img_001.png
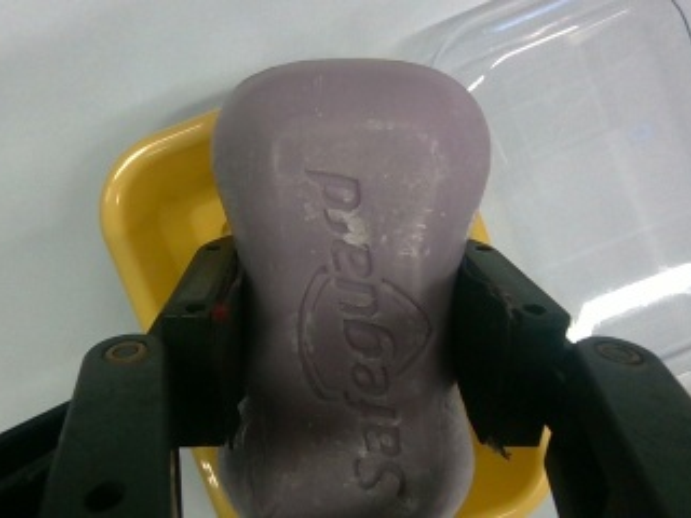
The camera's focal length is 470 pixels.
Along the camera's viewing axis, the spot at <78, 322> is 15 centimetres out.
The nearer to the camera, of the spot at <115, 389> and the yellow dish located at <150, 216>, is the spot at <115, 389>.
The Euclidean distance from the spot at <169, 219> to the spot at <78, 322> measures 5 centimetres.
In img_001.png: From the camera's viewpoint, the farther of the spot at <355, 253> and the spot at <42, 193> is the spot at <42, 193>.
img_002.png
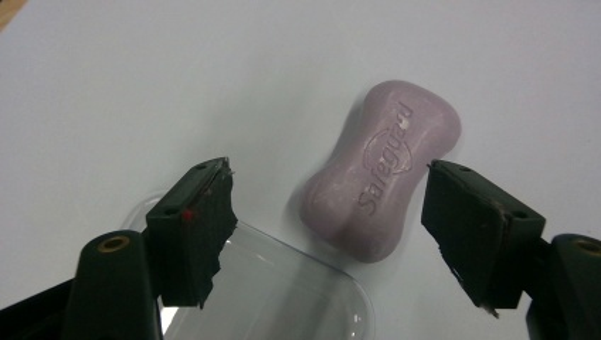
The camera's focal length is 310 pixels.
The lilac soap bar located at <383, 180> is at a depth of 14 centimetres.
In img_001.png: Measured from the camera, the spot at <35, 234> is 14 centimetres away.
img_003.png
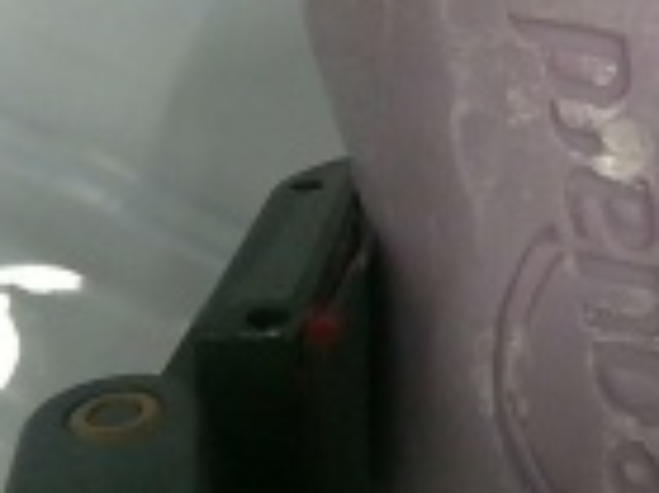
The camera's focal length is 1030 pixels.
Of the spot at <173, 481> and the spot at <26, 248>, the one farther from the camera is the spot at <26, 248>.
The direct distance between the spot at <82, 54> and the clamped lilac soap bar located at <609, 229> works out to 10 centimetres.
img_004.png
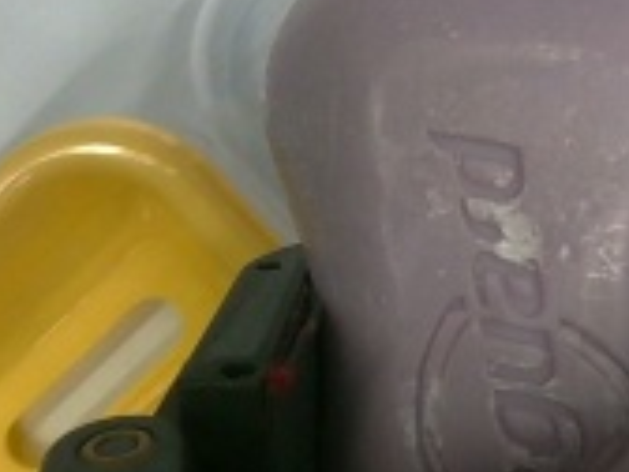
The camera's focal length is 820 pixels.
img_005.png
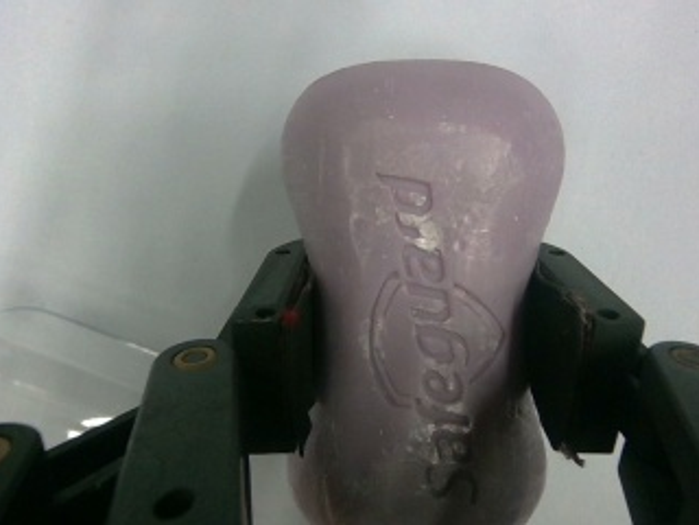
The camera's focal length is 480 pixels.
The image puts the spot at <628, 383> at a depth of 7 centimetres.
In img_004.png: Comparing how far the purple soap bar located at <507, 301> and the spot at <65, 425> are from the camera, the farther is the spot at <65, 425>.
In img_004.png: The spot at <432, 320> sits 7 centimetres from the camera.
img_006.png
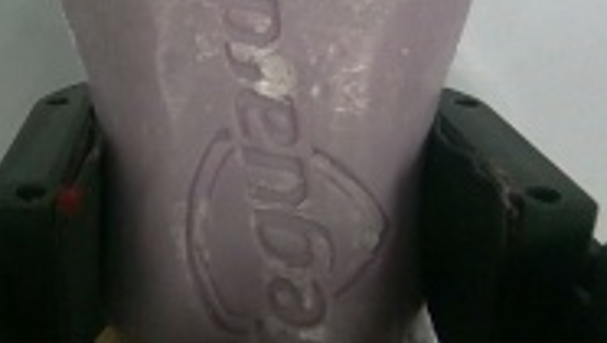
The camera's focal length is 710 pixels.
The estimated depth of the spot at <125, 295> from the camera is 8 centimetres.
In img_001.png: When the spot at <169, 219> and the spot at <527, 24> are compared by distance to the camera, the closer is the spot at <169, 219>.
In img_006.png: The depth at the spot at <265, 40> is 7 centimetres.
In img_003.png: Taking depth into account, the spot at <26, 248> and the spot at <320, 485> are 9 centimetres apart.
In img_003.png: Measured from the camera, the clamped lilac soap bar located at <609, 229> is 7 centimetres away.
